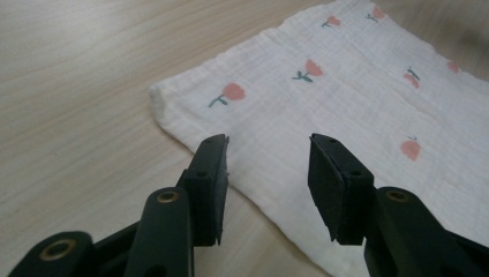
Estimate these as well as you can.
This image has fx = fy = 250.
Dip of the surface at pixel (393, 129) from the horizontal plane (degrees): 1
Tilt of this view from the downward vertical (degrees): 33
